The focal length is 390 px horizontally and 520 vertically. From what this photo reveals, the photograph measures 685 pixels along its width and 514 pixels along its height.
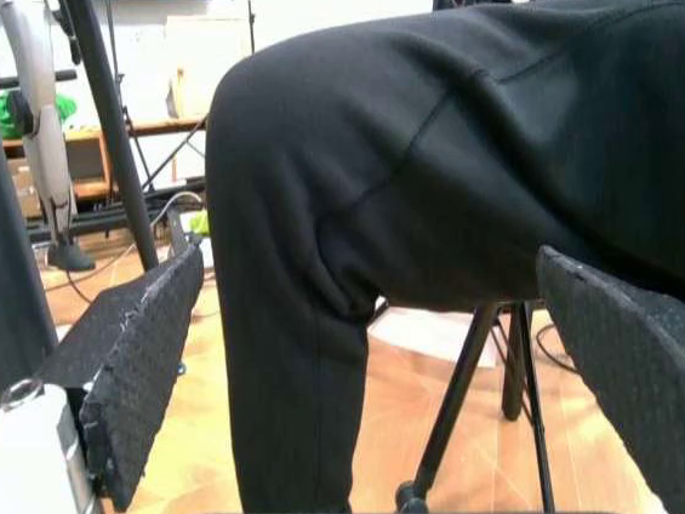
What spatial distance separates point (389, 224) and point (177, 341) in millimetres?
236

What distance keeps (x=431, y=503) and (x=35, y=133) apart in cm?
121.6

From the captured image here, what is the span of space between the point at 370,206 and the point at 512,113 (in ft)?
0.382

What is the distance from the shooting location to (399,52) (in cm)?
29.4

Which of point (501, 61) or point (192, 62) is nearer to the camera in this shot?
point (501, 61)

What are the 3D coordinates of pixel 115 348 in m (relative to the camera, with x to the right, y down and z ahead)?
(-0.038, 0.012, 0.064)

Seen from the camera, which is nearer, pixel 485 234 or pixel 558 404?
pixel 485 234

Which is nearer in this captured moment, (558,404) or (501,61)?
(501,61)

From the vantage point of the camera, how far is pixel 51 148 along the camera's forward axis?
1.071 meters

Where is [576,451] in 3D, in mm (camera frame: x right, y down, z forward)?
(500, 312, 854)

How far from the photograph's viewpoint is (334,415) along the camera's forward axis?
380 mm

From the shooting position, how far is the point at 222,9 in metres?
2.113

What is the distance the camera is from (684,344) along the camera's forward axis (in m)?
0.068

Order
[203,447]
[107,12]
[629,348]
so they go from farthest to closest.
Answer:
[107,12] > [203,447] > [629,348]

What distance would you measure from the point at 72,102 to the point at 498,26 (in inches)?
93.09

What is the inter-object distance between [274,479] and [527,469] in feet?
2.085

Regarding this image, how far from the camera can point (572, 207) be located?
0.985 feet

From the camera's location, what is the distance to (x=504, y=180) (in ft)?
0.990

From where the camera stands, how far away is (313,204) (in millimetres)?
300

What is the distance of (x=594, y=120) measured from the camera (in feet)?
0.932

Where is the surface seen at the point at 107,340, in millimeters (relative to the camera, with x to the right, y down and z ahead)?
(-41, 11, 66)

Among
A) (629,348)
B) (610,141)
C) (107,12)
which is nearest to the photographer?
(629,348)
